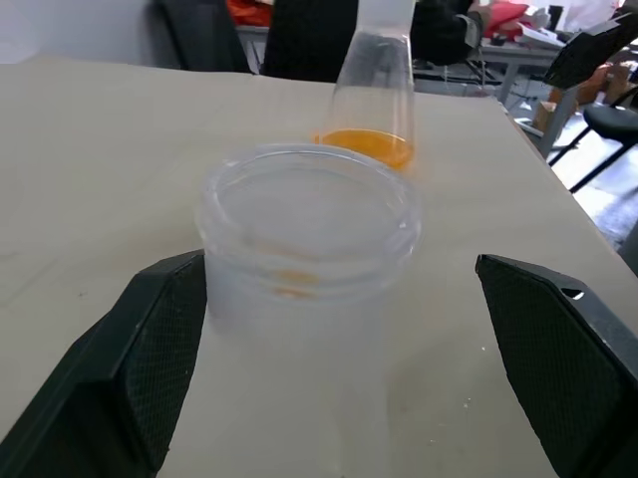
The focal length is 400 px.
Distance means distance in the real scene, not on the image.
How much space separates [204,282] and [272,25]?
3.107ft

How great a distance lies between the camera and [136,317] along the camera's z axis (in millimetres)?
64

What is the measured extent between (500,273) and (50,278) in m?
0.26

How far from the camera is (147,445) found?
0.205 feet

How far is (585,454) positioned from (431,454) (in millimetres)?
110

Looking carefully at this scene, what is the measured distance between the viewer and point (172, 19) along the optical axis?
88.1cm

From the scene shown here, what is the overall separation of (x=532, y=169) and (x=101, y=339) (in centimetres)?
46.2

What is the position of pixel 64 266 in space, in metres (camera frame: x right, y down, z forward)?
(-0.163, 0.016, 0.249)

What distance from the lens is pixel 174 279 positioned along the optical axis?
0.08 metres

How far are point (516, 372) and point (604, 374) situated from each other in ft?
0.08

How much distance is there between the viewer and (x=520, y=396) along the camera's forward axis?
80 mm

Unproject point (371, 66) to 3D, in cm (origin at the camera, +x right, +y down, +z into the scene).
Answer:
(4.0, -13.5, 30.3)

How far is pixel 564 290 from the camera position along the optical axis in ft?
0.24

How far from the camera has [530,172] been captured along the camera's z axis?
0.42 meters

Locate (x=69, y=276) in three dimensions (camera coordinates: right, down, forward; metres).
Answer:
(-0.155, 0.022, 0.241)

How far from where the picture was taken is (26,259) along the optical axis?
0.25 metres

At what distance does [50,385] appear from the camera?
5.6 cm

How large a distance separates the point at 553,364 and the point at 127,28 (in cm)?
100.1
